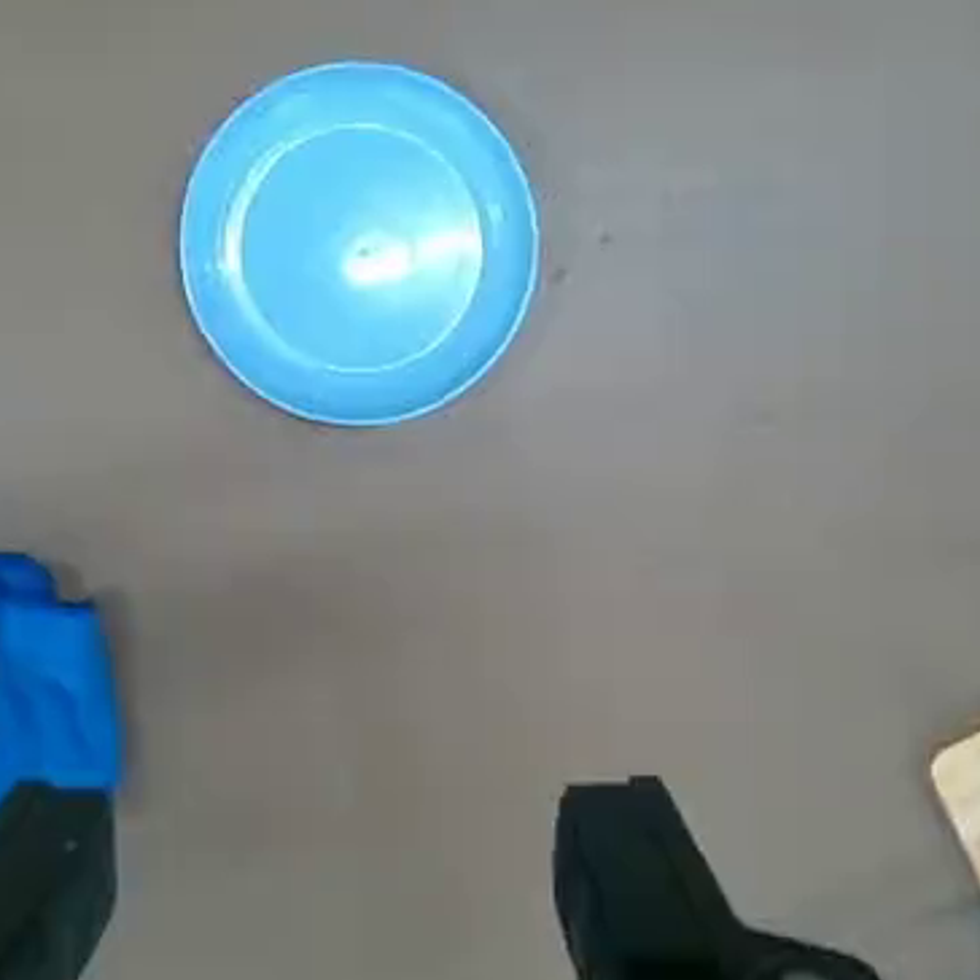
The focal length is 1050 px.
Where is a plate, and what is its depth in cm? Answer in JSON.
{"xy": [356, 219], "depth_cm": 58.8}
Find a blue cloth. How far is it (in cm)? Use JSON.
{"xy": [14, 671], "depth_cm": 59.8}
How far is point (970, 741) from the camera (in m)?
0.636
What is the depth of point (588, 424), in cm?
61.3
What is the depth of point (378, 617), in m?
0.628
